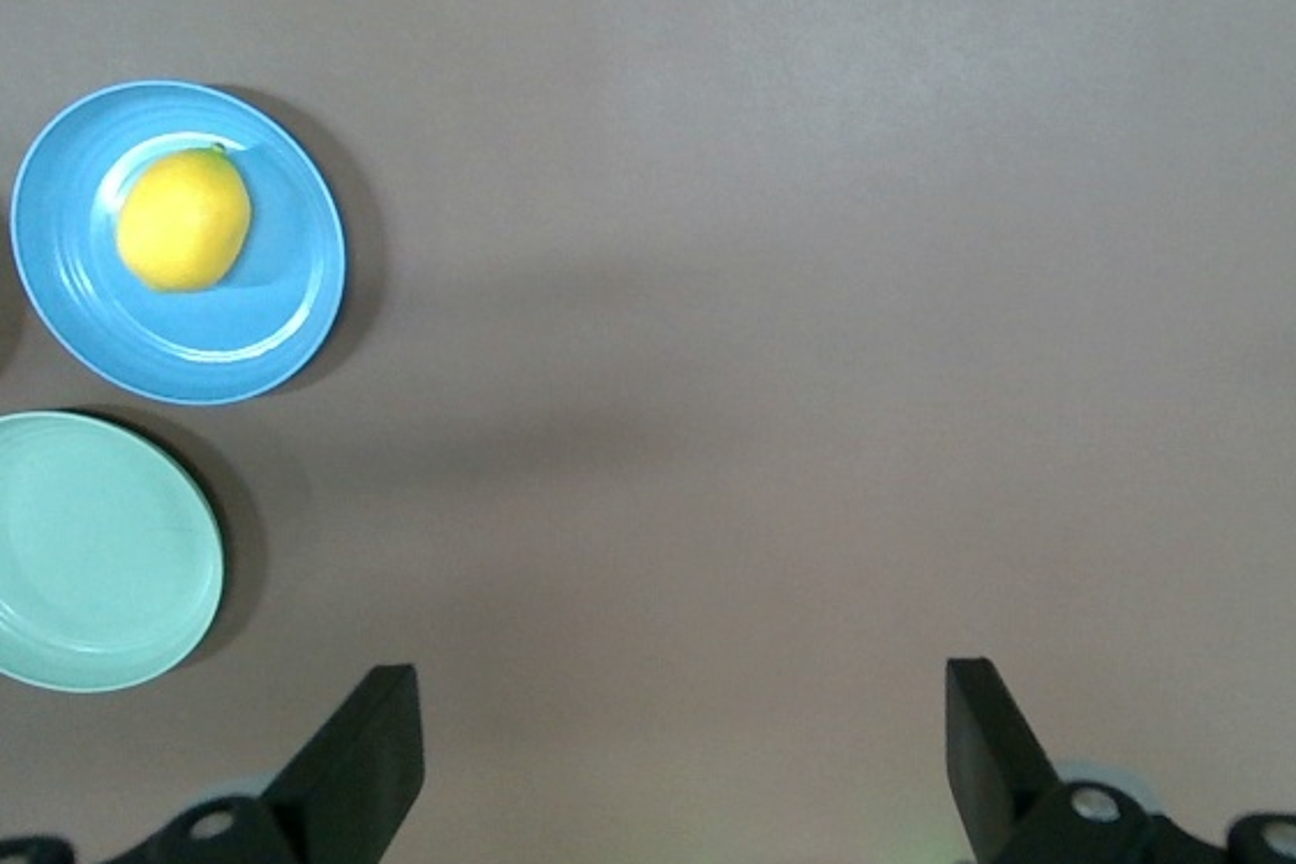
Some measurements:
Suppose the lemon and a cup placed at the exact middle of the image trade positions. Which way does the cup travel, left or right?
Left.
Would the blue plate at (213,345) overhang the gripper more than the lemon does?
Yes.
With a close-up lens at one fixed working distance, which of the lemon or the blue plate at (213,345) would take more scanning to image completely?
The blue plate.
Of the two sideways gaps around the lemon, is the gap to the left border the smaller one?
Yes.
